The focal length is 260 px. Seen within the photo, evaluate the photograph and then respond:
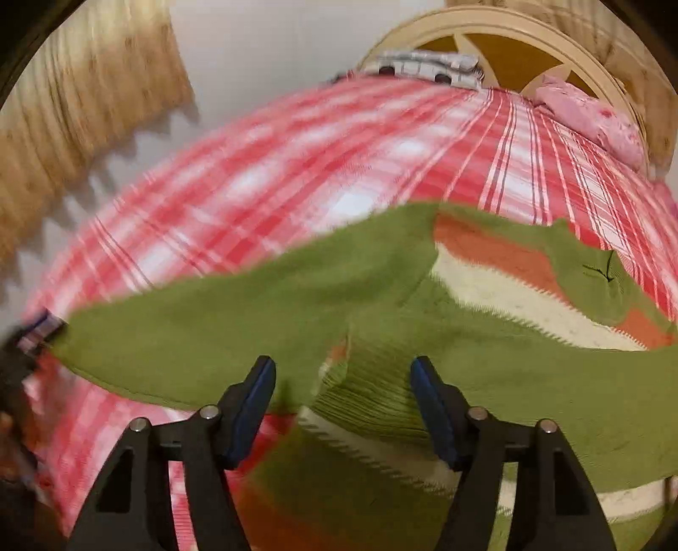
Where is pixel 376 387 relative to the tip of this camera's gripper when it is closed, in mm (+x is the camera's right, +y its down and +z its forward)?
(16, 12, -3)

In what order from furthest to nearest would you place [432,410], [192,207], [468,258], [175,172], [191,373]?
[175,172] > [192,207] > [468,258] > [191,373] > [432,410]

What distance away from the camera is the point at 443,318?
162 millimetres

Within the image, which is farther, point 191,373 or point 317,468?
point 191,373

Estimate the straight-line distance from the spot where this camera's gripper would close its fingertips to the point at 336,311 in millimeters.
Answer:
52

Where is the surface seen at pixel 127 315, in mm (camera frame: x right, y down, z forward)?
(-220, 24, 199)

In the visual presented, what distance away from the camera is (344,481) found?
0.107 metres

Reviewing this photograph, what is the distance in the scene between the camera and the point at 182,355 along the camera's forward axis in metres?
0.168

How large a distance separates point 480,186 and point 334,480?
322mm

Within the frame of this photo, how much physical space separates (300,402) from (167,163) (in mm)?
634

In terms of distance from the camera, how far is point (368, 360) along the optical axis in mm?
135

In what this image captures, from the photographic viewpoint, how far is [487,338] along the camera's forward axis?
0.152m

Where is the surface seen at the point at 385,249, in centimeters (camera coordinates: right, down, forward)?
(3.2, -3.2, 19.3)

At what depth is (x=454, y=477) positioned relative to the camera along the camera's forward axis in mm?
104

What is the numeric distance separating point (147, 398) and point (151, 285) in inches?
5.12

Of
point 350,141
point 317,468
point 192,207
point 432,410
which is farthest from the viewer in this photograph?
point 350,141

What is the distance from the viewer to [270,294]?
18.8 cm

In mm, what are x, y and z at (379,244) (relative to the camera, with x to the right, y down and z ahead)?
(28, -36, 197)

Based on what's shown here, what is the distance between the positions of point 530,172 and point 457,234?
0.257 metres

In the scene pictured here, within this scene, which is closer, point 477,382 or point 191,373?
point 477,382

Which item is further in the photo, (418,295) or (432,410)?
(418,295)

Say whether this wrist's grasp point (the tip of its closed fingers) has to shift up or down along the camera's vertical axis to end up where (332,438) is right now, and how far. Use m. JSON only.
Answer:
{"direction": "down", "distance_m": 0.040}

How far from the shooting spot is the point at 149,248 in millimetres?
266

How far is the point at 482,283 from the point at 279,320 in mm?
153

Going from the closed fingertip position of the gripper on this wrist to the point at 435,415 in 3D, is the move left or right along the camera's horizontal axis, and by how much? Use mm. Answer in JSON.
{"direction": "right", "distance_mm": 32}

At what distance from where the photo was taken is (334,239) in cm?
21.1

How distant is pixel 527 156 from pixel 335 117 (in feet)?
1.316
